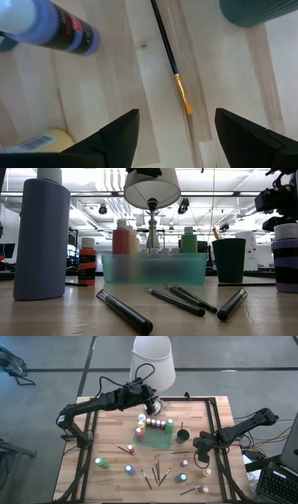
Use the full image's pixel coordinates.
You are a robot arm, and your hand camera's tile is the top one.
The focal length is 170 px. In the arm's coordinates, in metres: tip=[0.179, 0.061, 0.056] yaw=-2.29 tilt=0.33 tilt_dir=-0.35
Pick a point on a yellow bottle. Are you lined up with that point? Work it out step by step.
Yellow bottle: pixel (34, 144)
Spot straight below the gripper: (183, 102)
Offset right in the image ≈ -0.131 m
Offset up in the image ≈ -0.035 m
Image right, in the arm's axes = (cos(yaw), sin(yaw)) = (cos(-2.29), sin(-2.29)) = (-0.659, -0.752)
Image up, in the arm's axes = (-sin(yaw), cos(yaw)) = (0.752, -0.659)
Move = offset right × image right + offset up × image up = -0.131 × (-0.659, -0.752) + (-0.035) × (0.752, -0.659) = (0.060, 0.122) m
New position = tip + move = (0.179, 0.061) + (0.060, 0.122) = (0.239, 0.183) m
Distance to move = √(0.060² + 0.122²) = 0.136 m
Lined up (within 0.02 m)? 0.136 ≥ 0.02, so no
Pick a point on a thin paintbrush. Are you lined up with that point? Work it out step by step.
Thin paintbrush: pixel (169, 52)
Spot straight below the gripper: (183, 102)
Offset right in the image ≈ -0.016 m
Offset up in the image ≈ 0.051 m
Image right, in the arm's axes = (cos(yaw), sin(yaw)) = (cos(-2.29), sin(-2.29)) = (-0.659, -0.752)
Image up, in the arm's axes = (-sin(yaw), cos(yaw)) = (0.752, -0.659)
Move = offset right × image right + offset up × image up = -0.016 × (-0.659, -0.752) + 0.051 × (0.752, -0.659) = (0.049, -0.022) m
New position = tip + move = (0.179, 0.061) + (0.049, -0.022) = (0.228, 0.039) m
Distance to move = √(0.049² + (-0.022)²) = 0.054 m
Lined up (within 0.02 m)? 0.054 ≥ 0.02, so no
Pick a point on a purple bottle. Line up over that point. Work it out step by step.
Purple bottle: pixel (55, 26)
Spot straight below the gripper: (183, 102)
Offset right in the image ≈ -0.087 m
Offset up in the image ≈ 0.060 m
Image right, in the arm's axes = (cos(yaw), sin(yaw)) = (cos(-2.29), sin(-2.29)) = (-0.659, -0.752)
Image up, in the arm's axes = (-sin(yaw), cos(yaw)) = (0.752, -0.659)
Move = offset right × image right + offset up × image up = -0.087 × (-0.659, -0.752) + 0.060 × (0.752, -0.659) = (0.102, 0.026) m
New position = tip + move = (0.179, 0.061) + (0.102, 0.026) = (0.281, 0.087) m
Distance to move = √(0.102² + 0.026²) = 0.105 m
Lined up to begin with (within 0.02 m)? 0.105 ≥ 0.02, so no
